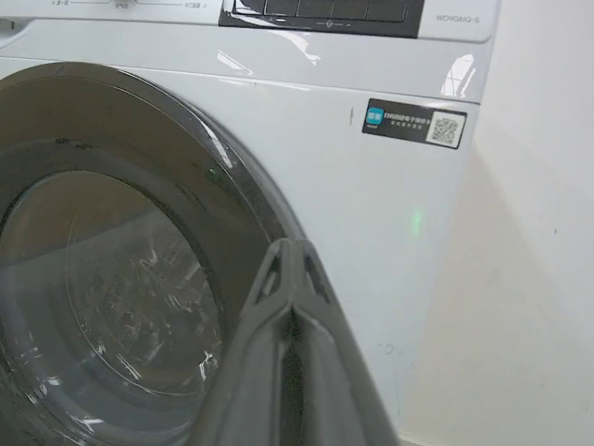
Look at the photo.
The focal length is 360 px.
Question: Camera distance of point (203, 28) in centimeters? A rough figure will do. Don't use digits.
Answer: Thirty centimetres

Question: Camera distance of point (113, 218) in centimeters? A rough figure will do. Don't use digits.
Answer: Thirty-six centimetres

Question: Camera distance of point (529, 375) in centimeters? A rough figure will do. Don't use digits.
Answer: Seventy-four centimetres

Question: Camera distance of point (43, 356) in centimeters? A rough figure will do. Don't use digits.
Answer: Forty-two centimetres

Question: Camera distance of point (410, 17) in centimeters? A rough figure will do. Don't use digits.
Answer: Twenty-five centimetres

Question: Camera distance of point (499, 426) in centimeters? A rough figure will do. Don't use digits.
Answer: Seventy-seven centimetres

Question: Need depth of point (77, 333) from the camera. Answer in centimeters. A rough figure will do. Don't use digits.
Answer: Forty-one centimetres

